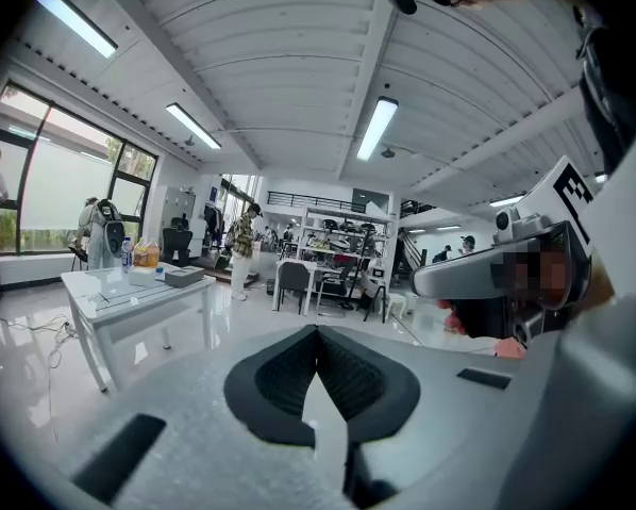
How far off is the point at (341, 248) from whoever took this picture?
3391 mm.
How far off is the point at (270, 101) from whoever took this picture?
1583 mm.
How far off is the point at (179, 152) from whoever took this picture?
2707 mm.
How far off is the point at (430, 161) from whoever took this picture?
2364 mm.
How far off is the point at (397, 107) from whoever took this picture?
1098 mm.
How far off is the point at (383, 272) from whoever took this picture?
3405 mm.
